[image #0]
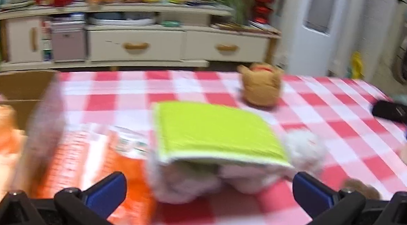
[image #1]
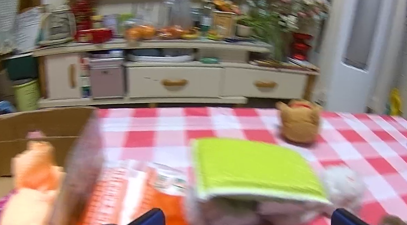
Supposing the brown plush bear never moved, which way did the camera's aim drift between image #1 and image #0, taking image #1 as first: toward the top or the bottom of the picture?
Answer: the bottom
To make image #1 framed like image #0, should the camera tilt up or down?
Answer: down
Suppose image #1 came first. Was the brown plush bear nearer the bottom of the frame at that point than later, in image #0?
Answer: yes
